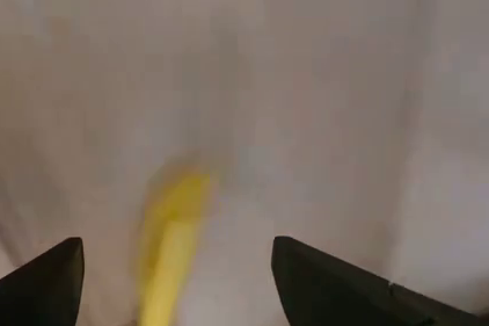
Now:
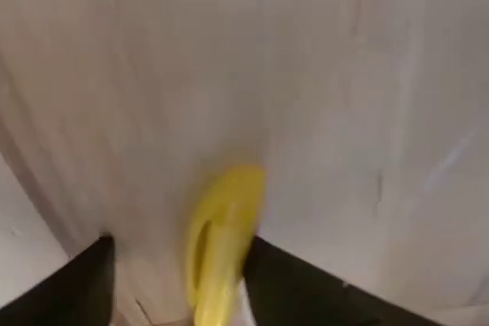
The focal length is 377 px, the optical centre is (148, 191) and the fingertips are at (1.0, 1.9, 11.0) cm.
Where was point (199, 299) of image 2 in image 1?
[149, 298]
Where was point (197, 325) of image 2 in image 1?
out of view
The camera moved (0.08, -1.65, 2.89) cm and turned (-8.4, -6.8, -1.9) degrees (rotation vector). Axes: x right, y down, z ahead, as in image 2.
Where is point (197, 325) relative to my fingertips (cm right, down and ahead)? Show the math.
Same point in image 1: out of view, so can't triangulate
Depth by eye ≈ 12.1 cm
Right of the camera = (x − centre x) × depth / focal length = (197 − 148) × 12.1 / 377 = 1.6 cm
Down from the camera = (y − centre y) × depth / focal length = (325 − 191) × 12.1 / 377 = 4.3 cm
From the fingertips = (right, down, depth) − fingertips = (1.6, 4.3, 12.1) − (1.0, 1.9, 11.0) = (0.6, 2.4, 1.1) cm
Between the fingers? no
